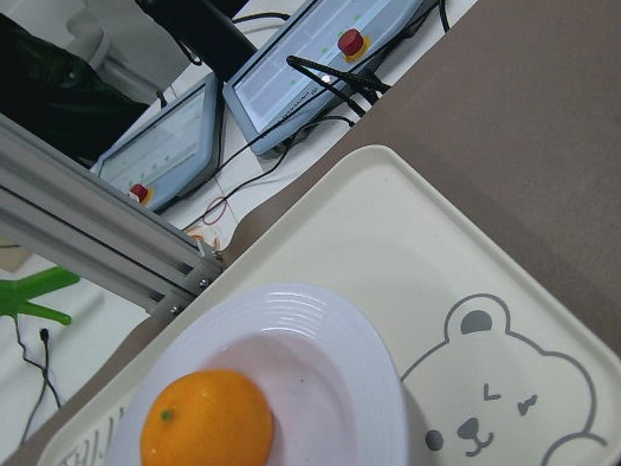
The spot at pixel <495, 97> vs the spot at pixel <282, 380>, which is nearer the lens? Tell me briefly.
Should be the spot at pixel <282, 380>.
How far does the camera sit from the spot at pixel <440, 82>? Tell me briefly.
Roughly 38.4 cm.
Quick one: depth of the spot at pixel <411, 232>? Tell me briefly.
Depth: 33.6 cm.
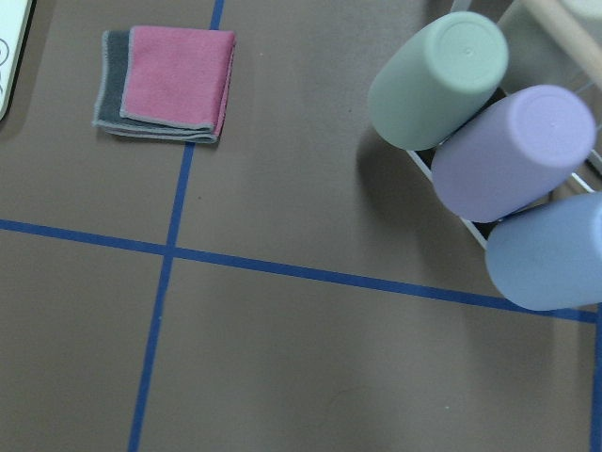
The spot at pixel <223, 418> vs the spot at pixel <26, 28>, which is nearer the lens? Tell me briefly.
Should be the spot at pixel <223, 418>.
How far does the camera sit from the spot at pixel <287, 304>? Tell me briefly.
Roughly 41.1 cm.
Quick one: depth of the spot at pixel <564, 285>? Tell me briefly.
Depth: 26.9 cm.
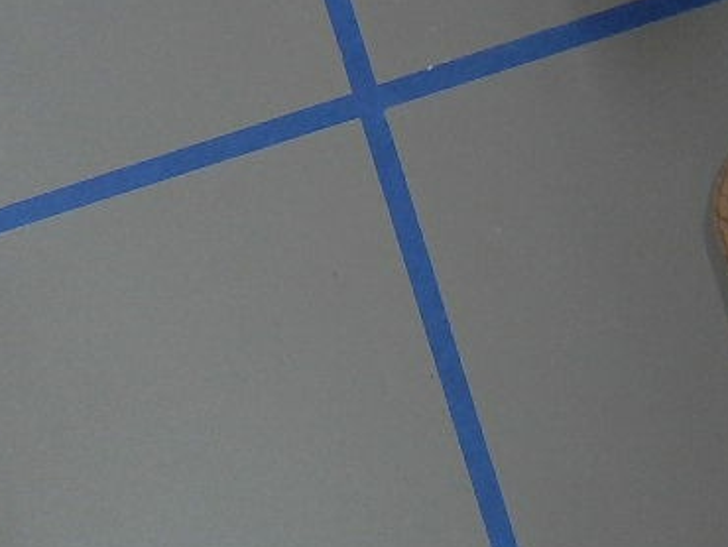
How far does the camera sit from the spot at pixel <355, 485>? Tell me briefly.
Roughly 36.8 cm.
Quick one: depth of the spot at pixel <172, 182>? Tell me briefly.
Depth: 37.0 cm.
